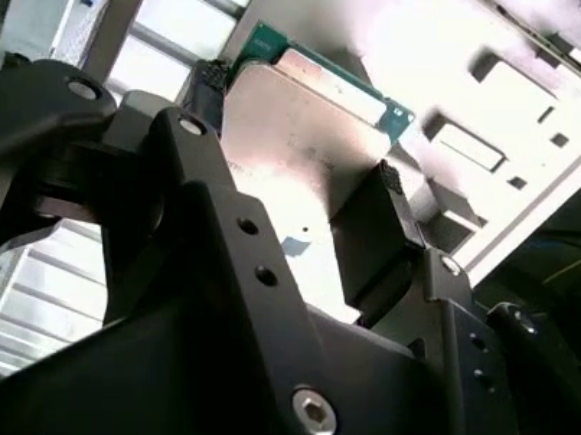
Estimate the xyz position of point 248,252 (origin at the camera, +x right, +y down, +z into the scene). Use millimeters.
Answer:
(-6, 5, 84)

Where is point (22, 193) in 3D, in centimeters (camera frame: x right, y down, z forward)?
(-4.8, -0.4, 10.0)

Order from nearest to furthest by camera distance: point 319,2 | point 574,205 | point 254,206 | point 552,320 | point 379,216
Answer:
point 254,206, point 379,216, point 319,2, point 574,205, point 552,320

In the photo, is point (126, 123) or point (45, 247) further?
point (45, 247)

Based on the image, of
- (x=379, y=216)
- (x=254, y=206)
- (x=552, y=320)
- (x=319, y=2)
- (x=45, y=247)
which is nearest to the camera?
(x=254, y=206)

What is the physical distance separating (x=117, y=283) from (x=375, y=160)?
3.08 inches

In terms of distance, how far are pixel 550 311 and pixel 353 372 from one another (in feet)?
5.551

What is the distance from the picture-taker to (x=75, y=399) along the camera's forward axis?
0.061 meters

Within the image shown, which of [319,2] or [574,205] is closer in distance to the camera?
[319,2]

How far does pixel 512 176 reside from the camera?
43.0 cm

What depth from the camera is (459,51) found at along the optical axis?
14.38 inches

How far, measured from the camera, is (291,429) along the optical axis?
0.062 meters

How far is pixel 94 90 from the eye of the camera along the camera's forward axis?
10.9 cm

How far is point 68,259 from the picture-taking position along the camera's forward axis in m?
0.437

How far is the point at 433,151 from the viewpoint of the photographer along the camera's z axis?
40.4cm

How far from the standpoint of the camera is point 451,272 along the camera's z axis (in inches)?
5.03

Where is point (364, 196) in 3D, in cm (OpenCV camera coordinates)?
(1.9, -0.5, 15.6)

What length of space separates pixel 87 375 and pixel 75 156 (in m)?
0.049

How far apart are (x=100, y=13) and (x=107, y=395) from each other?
0.899 feet

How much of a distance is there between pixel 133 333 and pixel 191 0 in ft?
0.994

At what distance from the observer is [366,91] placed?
0.476 feet

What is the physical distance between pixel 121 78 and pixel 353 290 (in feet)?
0.889

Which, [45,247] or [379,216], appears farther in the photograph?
[45,247]
